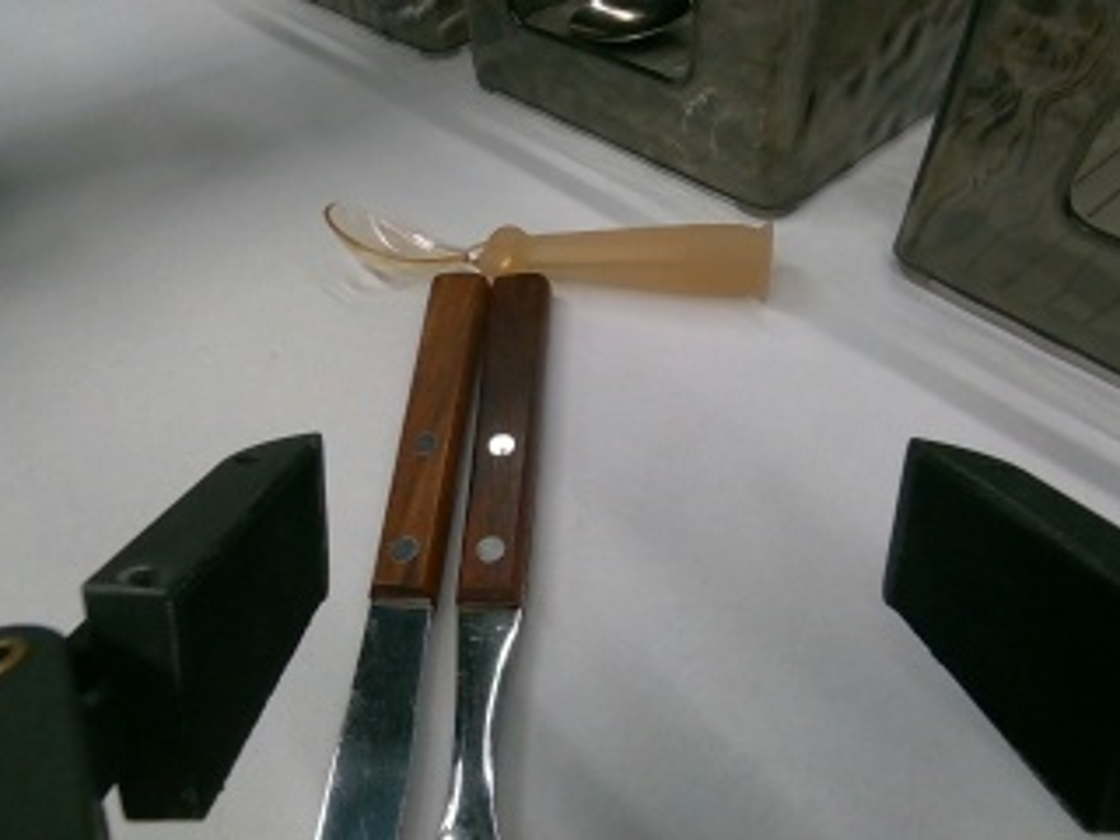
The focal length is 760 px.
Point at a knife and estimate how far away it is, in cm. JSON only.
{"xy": [369, 764], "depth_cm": 13.2}
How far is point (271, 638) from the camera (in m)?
0.08
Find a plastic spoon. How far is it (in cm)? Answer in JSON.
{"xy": [677, 257], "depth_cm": 20.3}
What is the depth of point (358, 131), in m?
0.29
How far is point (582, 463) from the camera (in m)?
0.18
